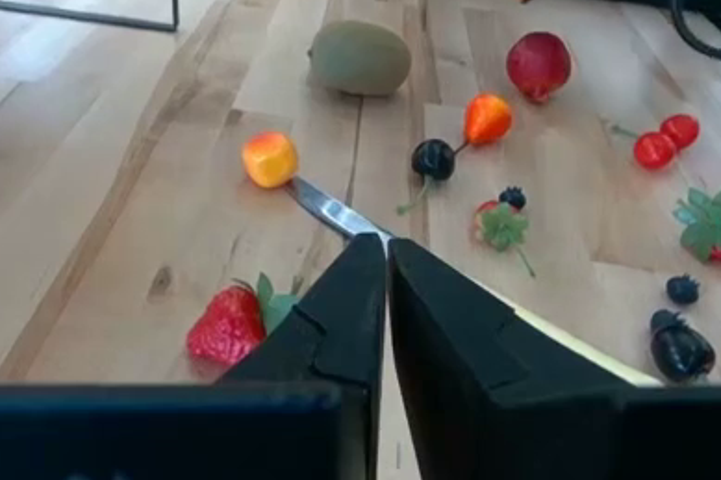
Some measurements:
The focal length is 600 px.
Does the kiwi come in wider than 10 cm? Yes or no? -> No.
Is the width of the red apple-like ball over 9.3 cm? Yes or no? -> No.
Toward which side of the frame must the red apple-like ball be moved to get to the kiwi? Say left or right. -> Left.
